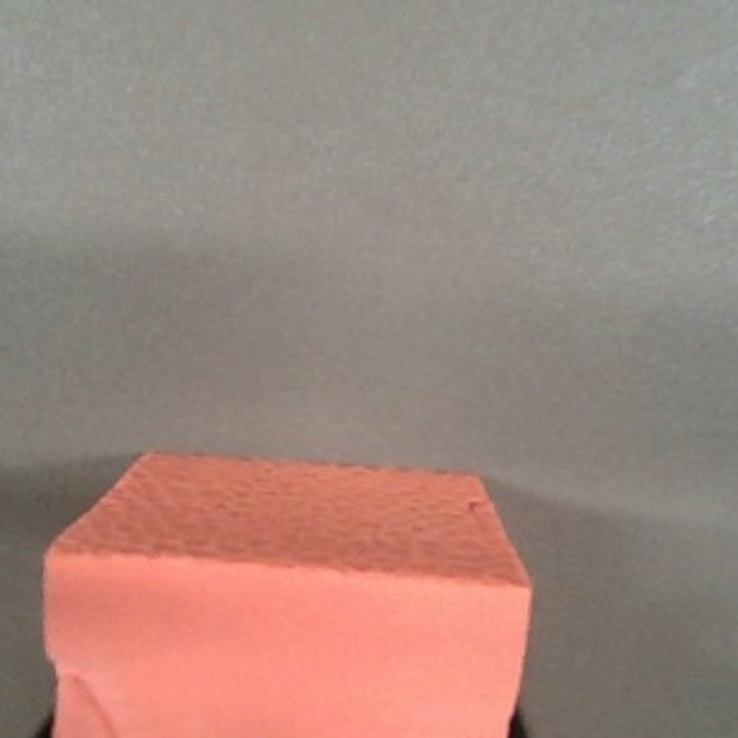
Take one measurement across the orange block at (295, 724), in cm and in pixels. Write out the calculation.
True size ~ 5.7 cm
Opposite edges: (57, 724), (505, 724)
Size in the image = 505 - 57 = 448 px
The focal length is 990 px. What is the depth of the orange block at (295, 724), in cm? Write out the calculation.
Distance = focal length * true size / size in the image = 990 * 5.7 / 448 = 12.6 cm
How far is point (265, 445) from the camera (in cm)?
17.0
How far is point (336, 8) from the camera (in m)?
0.16
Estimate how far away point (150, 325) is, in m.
0.17
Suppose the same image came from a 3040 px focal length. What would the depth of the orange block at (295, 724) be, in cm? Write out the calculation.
Distance = focal length * true size / size in the image = 3040 * 5.7 / 448 = 38.7 cm
